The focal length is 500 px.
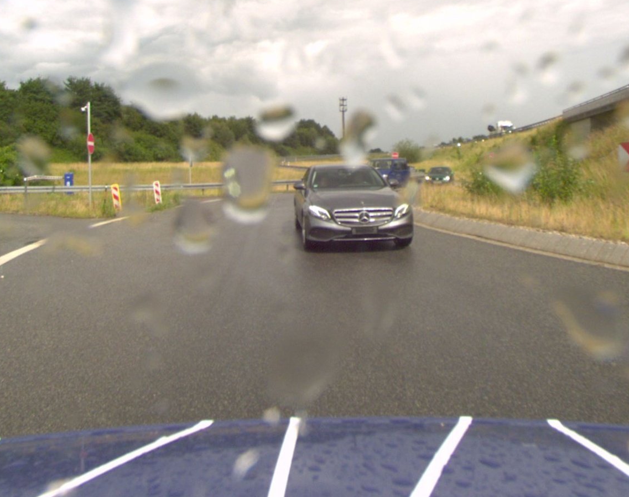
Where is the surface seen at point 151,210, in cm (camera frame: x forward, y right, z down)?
(1812, -599, -145)

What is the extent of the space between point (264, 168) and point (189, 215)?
6163 centimetres

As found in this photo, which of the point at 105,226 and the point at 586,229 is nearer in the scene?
the point at 586,229

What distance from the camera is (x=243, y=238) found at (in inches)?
429

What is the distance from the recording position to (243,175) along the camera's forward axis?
66.4 meters

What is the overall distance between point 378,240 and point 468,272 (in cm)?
144

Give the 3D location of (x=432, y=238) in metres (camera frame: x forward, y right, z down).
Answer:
(10.49, 2.39, -0.26)

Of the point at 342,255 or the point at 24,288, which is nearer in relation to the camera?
the point at 24,288

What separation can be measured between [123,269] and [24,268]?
1650 millimetres

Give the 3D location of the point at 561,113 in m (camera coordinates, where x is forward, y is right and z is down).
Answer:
(58.32, 28.87, -15.90)

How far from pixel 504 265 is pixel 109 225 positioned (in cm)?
1096

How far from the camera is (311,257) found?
8.68 metres

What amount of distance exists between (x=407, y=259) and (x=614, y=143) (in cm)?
1427

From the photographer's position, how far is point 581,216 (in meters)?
10.3

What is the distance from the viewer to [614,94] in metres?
42.9

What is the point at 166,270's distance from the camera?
789 cm

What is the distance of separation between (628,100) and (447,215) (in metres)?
36.2

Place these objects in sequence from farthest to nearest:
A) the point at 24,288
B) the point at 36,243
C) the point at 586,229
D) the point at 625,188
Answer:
the point at 625,188, the point at 36,243, the point at 586,229, the point at 24,288

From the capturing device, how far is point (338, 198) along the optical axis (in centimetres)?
900

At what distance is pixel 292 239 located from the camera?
1061 cm

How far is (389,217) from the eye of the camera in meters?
8.24

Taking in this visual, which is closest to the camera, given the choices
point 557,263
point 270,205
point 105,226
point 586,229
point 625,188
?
point 557,263

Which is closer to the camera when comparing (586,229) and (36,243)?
(586,229)
